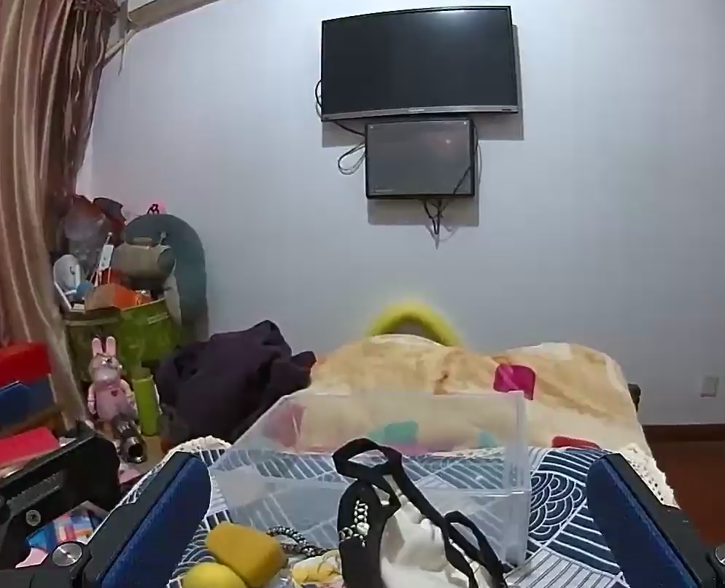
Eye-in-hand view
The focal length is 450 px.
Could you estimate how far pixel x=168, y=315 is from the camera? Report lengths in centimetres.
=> approximately 176.8 centimetres
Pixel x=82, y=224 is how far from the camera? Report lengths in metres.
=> approximately 1.836 metres
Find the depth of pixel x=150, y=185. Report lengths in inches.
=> approximately 76.6 inches
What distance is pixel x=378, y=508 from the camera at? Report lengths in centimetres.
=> approximately 24.5 centimetres
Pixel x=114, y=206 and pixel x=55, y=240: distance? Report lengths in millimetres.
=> approximately 369 millimetres
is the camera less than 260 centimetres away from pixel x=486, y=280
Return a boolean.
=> true
